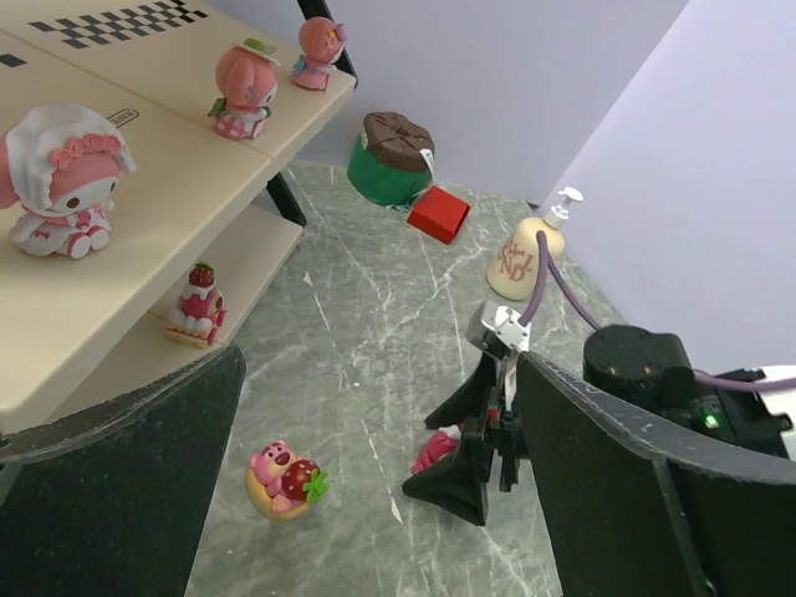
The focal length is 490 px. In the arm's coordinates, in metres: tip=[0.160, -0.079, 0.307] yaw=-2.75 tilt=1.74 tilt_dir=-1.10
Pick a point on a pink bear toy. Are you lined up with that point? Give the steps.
Pink bear toy: at (321, 37)
Spot straight below the gripper: below the image
Error right in the image ≈ -0.065 m
Error up in the image ≈ 0.359 m
Image right, in the arm's axes = (cos(yaw), sin(yaw)) = (cos(-2.75), sin(-2.75)) = (-0.924, -0.382)
Image up, in the arm's axes = (-sin(yaw), cos(yaw)) = (0.382, -0.924)
Move = error right × image right + error up × image up = -0.065 × (-0.924, -0.382) + 0.359 × (0.382, -0.924) = (0.197, -0.307) m
New position = tip + move = (0.160, -0.079) + (0.197, -0.307) = (0.357, -0.386) m
Distance to move = √(0.197² + (-0.307)²) = 0.365 m
Lined up (within 0.02 m)? 0.365 ≥ 0.02, so no
